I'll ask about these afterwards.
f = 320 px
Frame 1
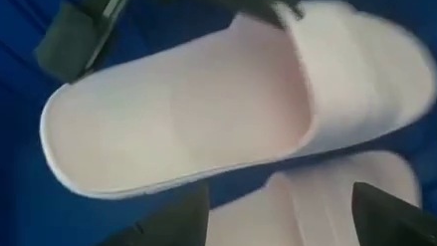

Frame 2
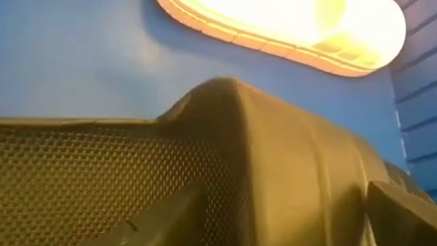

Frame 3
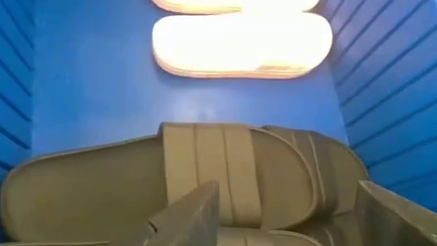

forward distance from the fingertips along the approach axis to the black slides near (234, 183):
157 millimetres.
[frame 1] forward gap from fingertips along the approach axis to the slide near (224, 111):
101 millimetres.
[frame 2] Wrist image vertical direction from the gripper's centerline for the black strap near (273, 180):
Up.
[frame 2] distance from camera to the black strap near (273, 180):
88 millimetres.
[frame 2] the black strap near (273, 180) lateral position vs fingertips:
Left: 5 millimetres.
